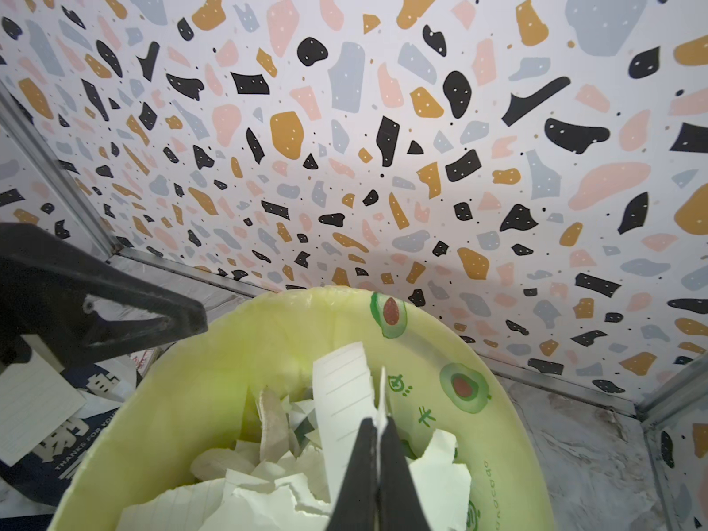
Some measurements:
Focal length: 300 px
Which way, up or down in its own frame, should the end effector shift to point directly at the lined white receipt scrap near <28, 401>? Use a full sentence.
In the tool frame, pointing straight at the lined white receipt scrap near <28, 401> requires the gripper to move down.
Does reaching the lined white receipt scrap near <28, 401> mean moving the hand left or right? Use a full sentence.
With respect to the fingers, the lined white receipt scrap near <28, 401> is located on the left.
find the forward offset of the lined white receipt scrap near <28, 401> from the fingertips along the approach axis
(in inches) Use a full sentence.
In the gripper's forward direction, the gap from the tips to the lined white receipt scrap near <28, 401> measures 5.8 inches.
